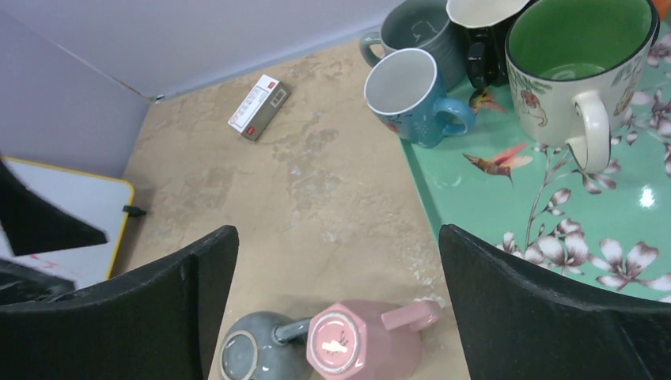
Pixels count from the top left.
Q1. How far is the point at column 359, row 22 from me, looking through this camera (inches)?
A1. approx. 22.7 in

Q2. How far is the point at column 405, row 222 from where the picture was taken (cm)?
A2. approx. 41.4 cm

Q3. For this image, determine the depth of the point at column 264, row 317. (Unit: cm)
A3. approx. 37.7 cm

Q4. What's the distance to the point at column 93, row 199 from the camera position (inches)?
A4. approx. 25.9 in

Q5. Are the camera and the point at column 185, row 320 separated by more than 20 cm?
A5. no

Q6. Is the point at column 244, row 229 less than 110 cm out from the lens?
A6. yes

